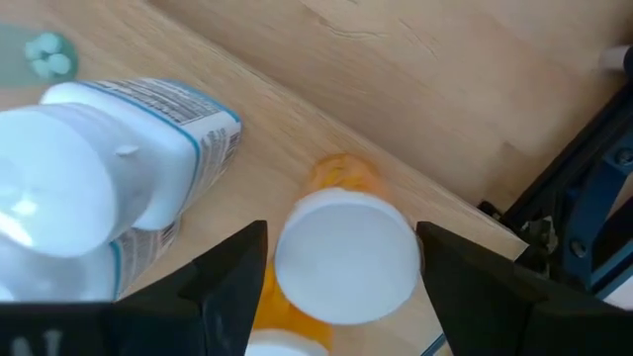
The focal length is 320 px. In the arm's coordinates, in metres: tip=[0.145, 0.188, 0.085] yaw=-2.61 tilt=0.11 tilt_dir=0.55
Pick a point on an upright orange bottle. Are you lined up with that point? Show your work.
Upright orange bottle: at (344, 255)
Where the gripper would land: (348, 232)
Gap right in the picture ~ -0.001 m
Gap up in the picture ~ -0.001 m
Picture right, in the arm's axes = (cos(yaw), sin(yaw)) = (cos(-2.61), sin(-2.61)) = (-0.862, -0.507)
Picture up, in the arm's axes = (-sin(yaw), cos(yaw)) = (0.507, -0.862)
Move = gap right * picture right + gap up * picture up = -0.001 * (-0.862, -0.507) + (-0.001) * (0.507, -0.862) = (0.000, 0.001) m
Goal = tip + move = (0.145, 0.188) + (0.000, 0.001) = (0.145, 0.189) m
Length of the move = sqrt(0.000**2 + 0.001**2) = 0.001 m
Lined up (within 0.02 m)? 0.001 < 0.02, so yes
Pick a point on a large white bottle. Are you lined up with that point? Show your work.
Large white bottle: at (109, 178)
Where the gripper would land: (348, 232)
Gap right in the picture ~ -0.059 m
Gap up in the picture ~ 0.028 m
Picture right, in the arm's axes = (cos(yaw), sin(yaw)) = (cos(-2.61), sin(-2.61)) = (-0.862, -0.507)
Picture up, in the arm's axes = (-sin(yaw), cos(yaw)) = (0.507, -0.862)
Move = gap right * picture right + gap up * picture up = -0.059 * (-0.862, -0.507) + 0.028 * (0.507, -0.862) = (0.065, 0.006) m
Goal = tip + move = (0.145, 0.188) + (0.065, 0.006) = (0.210, 0.194) m
Length of the move = sqrt(0.065**2 + 0.006**2) = 0.065 m
Lined up (within 0.02 m)? 0.065 >= 0.02, so no
